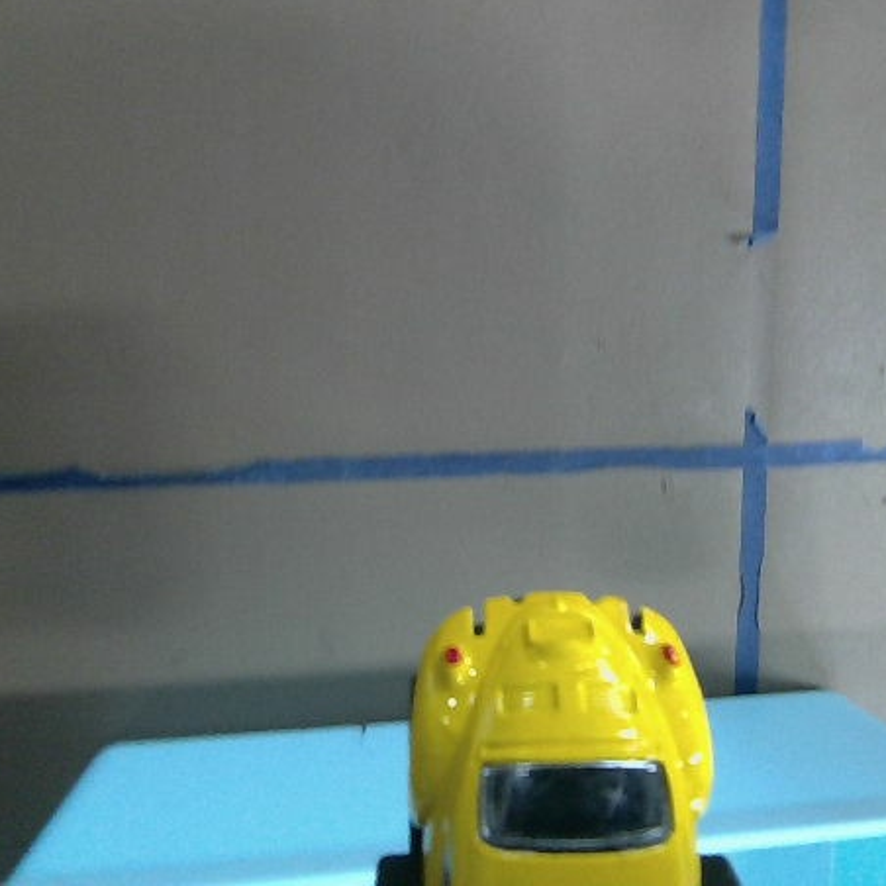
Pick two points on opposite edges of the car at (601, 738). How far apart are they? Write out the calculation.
Actual size ≈ 4.9 cm
Endpoints: (410, 738), (710, 738)
Apparent size = 710 - 410 = 300 px
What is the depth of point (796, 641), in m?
0.36
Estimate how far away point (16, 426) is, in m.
0.31
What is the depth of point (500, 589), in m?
0.34
